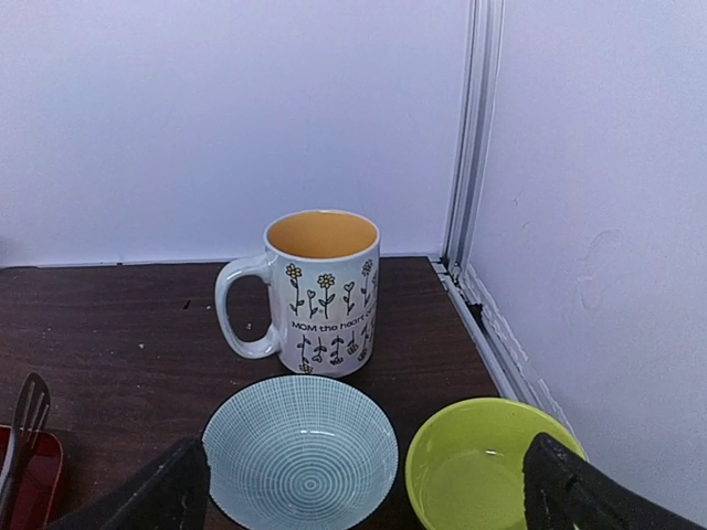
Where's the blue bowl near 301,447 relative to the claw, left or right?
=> left
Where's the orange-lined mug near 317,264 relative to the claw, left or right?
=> left
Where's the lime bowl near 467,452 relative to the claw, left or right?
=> right
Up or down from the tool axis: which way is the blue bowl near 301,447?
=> down
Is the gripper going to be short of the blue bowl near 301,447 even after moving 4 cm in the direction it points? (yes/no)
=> yes
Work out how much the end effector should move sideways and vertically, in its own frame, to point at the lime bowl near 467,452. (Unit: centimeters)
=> right by 7.3 cm, then down by 12.4 cm
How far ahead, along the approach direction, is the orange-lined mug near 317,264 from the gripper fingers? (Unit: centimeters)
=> around 15.9 cm
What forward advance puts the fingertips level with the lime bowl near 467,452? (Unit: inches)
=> around 3.7 in
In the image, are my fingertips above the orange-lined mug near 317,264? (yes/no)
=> no
